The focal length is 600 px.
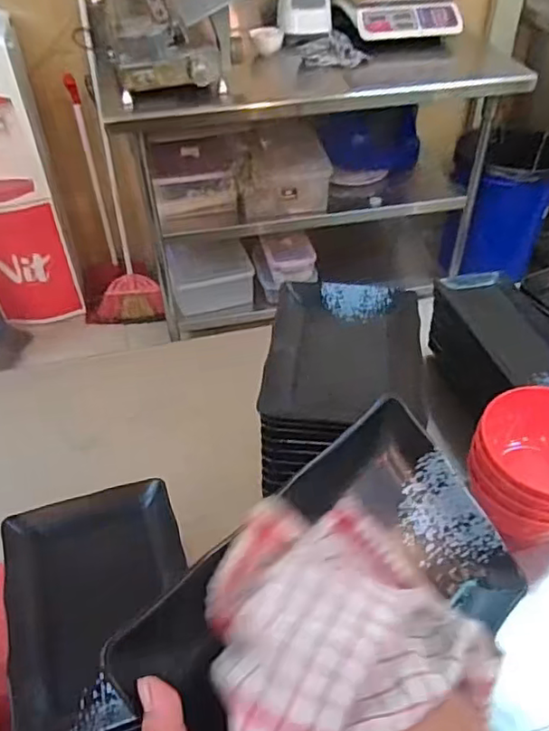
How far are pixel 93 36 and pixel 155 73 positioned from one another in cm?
48.8

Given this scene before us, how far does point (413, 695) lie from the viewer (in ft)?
0.91

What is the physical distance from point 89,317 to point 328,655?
213.2 centimetres

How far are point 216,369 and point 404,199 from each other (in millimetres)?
1473

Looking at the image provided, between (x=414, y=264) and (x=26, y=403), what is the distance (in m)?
2.03

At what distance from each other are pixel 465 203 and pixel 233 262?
779 mm

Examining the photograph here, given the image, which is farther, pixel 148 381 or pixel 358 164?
pixel 358 164

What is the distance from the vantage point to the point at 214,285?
6.805 ft

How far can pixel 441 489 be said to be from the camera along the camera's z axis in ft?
1.34

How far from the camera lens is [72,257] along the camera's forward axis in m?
2.25

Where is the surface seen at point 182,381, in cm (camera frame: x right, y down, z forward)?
(-13.6, 2.7, 89.0)

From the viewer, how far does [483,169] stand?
192.9 centimetres

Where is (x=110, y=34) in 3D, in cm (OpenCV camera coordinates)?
(-44.1, -87.9, 175.6)

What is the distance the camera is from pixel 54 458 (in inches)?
30.96

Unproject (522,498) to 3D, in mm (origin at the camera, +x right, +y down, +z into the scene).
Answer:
(252, 136, 592)

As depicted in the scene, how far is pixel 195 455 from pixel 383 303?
0.35 meters

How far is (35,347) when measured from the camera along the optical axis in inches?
87.42

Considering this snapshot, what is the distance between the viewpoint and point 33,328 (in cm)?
221.1

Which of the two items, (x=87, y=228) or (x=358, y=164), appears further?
(x=87, y=228)

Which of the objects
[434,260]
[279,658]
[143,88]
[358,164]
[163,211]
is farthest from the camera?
[434,260]

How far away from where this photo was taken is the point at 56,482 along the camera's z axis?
2.559 ft

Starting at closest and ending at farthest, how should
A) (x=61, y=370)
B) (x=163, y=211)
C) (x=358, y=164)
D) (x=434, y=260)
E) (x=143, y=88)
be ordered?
1. (x=61, y=370)
2. (x=143, y=88)
3. (x=163, y=211)
4. (x=358, y=164)
5. (x=434, y=260)

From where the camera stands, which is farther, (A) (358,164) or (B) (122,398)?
(A) (358,164)
